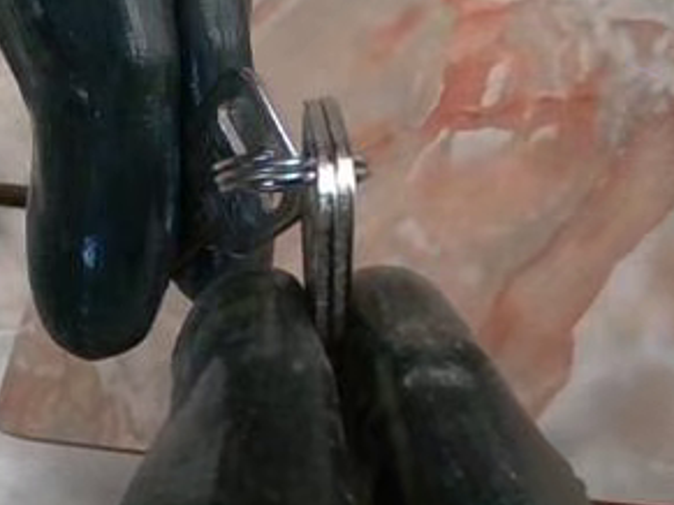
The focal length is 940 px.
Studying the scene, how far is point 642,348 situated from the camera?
34.4 centimetres

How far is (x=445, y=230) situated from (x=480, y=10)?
123 mm

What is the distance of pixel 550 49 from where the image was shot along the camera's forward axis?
43.2 centimetres

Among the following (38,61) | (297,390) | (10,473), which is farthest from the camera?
(10,473)

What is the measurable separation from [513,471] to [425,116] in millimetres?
418

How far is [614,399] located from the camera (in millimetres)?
344

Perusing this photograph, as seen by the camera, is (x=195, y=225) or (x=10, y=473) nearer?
(x=195, y=225)

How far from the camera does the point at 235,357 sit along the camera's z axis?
2.83 inches

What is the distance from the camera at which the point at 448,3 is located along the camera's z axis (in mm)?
495

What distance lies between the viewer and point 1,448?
0.899m

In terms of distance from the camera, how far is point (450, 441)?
6.6 centimetres

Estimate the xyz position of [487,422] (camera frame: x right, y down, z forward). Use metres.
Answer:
(0.011, 0.012, 0.068)

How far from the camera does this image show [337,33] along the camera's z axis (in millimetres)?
555

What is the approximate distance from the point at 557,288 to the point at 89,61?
0.301 meters

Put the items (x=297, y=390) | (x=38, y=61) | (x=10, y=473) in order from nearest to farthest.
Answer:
(x=297, y=390) → (x=38, y=61) → (x=10, y=473)

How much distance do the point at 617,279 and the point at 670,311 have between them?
26 mm

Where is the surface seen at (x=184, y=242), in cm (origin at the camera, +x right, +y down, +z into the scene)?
(-1.9, -0.1, 11.6)

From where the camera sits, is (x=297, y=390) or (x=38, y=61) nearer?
(x=297, y=390)

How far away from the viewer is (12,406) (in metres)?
0.659

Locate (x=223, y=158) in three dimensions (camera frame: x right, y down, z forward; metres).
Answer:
(-0.014, -0.011, 0.111)

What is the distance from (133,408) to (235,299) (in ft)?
1.616

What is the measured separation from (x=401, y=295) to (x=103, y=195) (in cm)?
4.0
